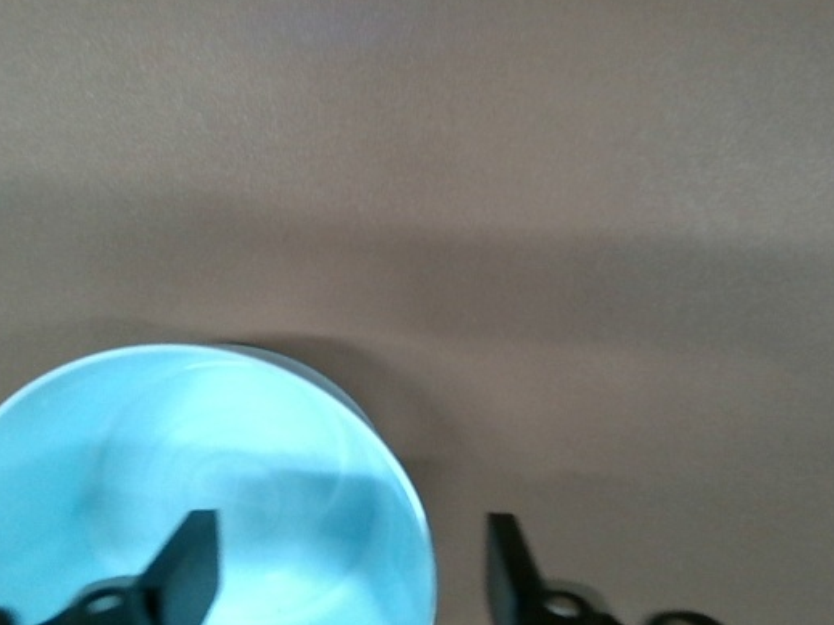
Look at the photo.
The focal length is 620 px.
Measured sideways from the fingers, the position of the light blue bowl seen at column 121, row 481 is 70 millimetres left.
